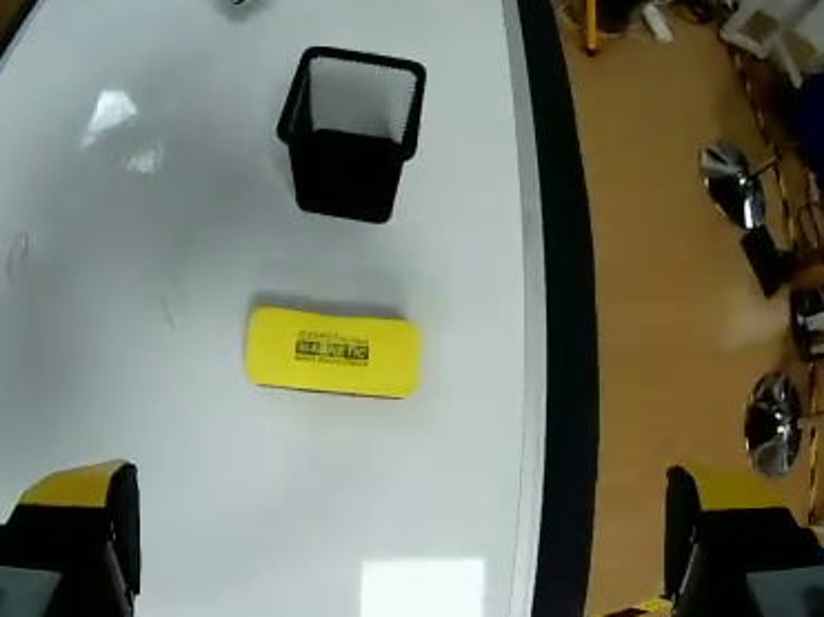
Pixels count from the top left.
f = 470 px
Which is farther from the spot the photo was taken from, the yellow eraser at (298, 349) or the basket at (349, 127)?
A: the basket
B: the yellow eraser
A
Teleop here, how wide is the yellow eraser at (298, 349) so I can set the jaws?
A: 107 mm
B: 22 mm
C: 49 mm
C
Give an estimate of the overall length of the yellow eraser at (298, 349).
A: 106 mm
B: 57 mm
A
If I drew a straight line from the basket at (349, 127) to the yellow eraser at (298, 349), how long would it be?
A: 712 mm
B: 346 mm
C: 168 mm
C
